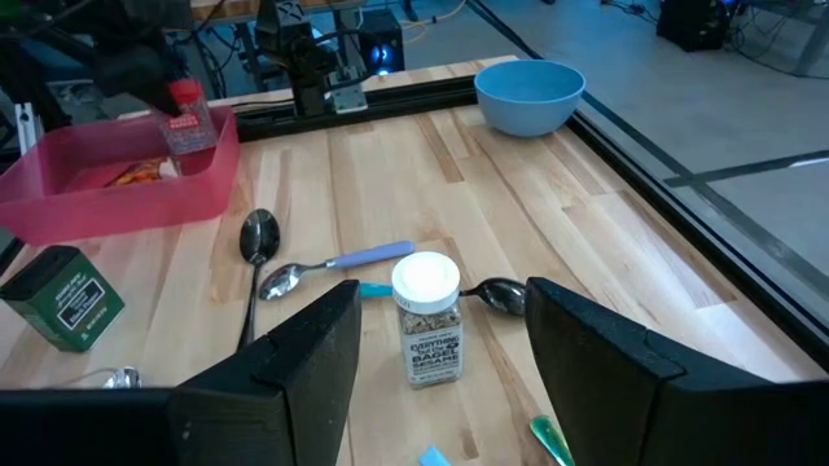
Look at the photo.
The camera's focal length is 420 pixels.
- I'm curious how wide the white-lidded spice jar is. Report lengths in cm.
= 4.2
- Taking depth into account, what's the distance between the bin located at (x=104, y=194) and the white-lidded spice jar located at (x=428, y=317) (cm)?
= 40.6
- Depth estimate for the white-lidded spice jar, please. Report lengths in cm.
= 27.5
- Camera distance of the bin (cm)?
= 45.9
